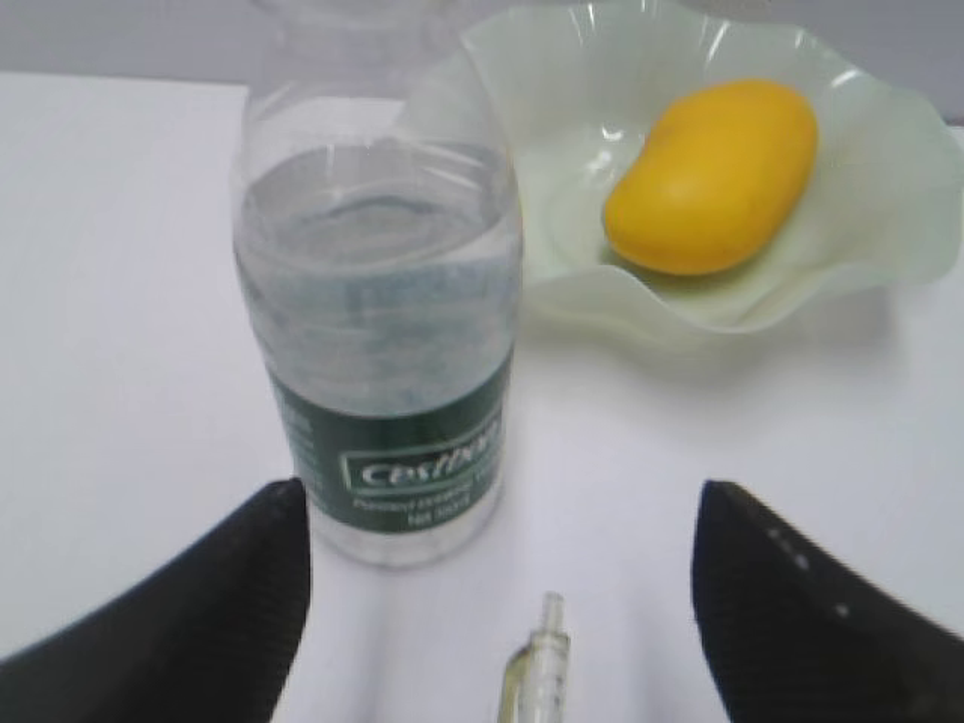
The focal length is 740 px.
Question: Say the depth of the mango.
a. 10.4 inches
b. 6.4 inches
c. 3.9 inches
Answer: a.

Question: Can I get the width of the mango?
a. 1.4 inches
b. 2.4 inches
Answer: b.

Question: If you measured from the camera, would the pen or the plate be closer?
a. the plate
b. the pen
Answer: b.

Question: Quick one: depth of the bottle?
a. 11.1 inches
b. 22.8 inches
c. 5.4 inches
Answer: c.

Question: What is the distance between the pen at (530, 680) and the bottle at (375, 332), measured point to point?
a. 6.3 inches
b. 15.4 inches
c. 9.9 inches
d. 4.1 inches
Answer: d.

